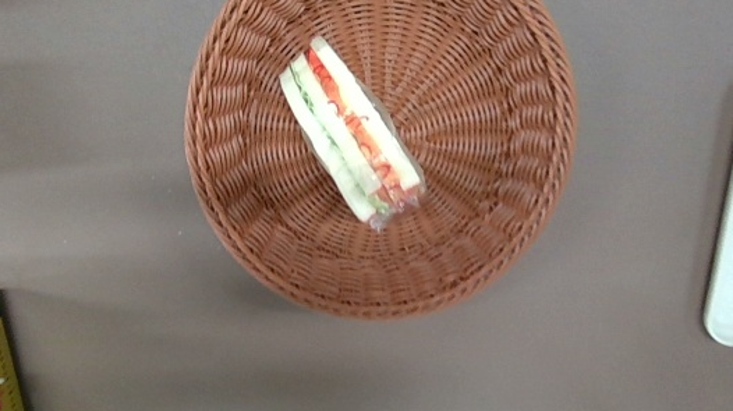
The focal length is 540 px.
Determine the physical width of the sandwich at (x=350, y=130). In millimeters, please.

around 55 mm

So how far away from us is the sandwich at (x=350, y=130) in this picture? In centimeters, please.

around 36.3 cm

